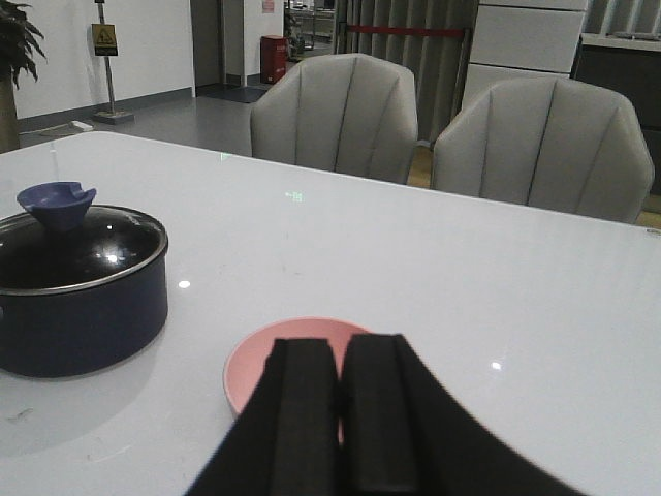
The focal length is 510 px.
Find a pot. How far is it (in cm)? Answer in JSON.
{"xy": [84, 295], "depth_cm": 40.1}
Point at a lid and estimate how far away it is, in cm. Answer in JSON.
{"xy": [118, 240], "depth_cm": 46.6}
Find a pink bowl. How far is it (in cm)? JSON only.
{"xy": [244, 366], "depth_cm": 40.1}
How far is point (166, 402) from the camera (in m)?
0.412
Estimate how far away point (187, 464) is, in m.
0.361
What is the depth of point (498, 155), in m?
1.220
